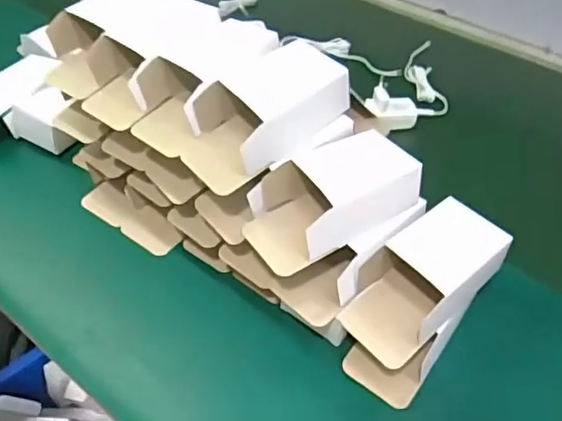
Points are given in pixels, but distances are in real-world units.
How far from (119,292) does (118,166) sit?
13.7 centimetres

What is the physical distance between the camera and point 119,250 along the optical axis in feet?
1.872

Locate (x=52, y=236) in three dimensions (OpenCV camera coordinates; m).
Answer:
(-0.234, 0.027, 0.584)

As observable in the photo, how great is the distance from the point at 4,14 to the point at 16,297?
3.180 ft

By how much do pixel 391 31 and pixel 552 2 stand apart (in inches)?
18.49

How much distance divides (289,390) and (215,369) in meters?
0.065

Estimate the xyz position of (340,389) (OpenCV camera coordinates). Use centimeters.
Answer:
(4.9, 14.7, 46.6)

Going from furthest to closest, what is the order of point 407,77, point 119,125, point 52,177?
point 407,77, point 52,177, point 119,125

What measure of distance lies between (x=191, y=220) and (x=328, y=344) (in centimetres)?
17.3

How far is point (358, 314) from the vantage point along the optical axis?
0.465 meters

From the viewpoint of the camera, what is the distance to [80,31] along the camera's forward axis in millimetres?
569

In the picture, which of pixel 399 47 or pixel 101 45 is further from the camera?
pixel 399 47

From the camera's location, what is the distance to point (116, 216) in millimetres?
602

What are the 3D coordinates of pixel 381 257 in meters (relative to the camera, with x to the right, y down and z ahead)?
(0.084, 0.039, 0.475)

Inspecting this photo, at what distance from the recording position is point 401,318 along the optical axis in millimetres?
461

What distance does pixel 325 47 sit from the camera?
33.01 inches

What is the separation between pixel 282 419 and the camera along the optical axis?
1.471 ft

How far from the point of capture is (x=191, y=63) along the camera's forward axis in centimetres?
49.5

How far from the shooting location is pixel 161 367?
47.3 centimetres

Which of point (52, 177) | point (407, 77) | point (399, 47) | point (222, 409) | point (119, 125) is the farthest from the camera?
point (399, 47)

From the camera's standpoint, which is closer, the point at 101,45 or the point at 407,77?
the point at 101,45

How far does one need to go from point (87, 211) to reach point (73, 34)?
0.182 meters
